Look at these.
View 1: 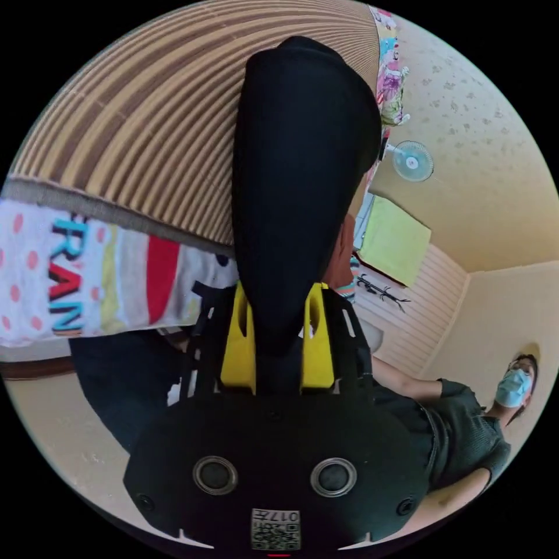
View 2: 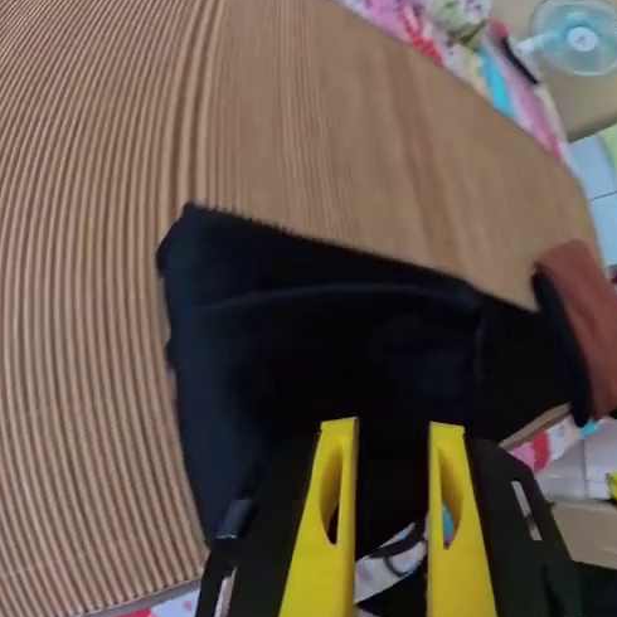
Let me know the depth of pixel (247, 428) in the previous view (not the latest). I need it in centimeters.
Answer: 4.1 cm
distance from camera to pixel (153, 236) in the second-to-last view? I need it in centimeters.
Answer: 6.5 cm
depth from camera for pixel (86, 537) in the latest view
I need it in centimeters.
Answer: 17.8 cm
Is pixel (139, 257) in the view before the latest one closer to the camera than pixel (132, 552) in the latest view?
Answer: yes
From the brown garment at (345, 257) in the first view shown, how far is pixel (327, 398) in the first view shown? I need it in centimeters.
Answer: 68.7 cm
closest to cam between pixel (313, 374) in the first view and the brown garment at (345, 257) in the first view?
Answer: pixel (313, 374) in the first view
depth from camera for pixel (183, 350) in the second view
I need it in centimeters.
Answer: 24.1 cm
